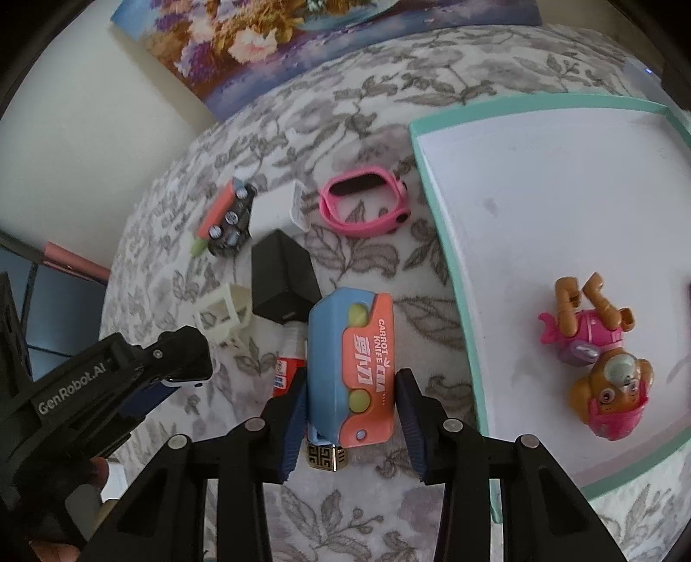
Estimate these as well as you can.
Question: How far into the scene is the spot at [440, 376], counting from the camera?
Answer: Around 13 centimeters

Question: How far away from the viewer does the spot at [572, 295] sit?
Answer: Around 9 centimeters

Question: Please report how much more distance separates the camera from the spot at [270, 243] than from the spot at [272, 479].
Answer: Around 9 centimeters

Question: the camera and the spot at [362, 154] less than 9 centimeters apart?
Answer: No

Question: Depth check: which is nearer the camera, the spot at [346, 476] or the spot at [420, 99]?
Answer: The spot at [346, 476]

Question: How far is the spot at [346, 476] from the spot at [272, 479]?
Answer: Around 9 centimeters

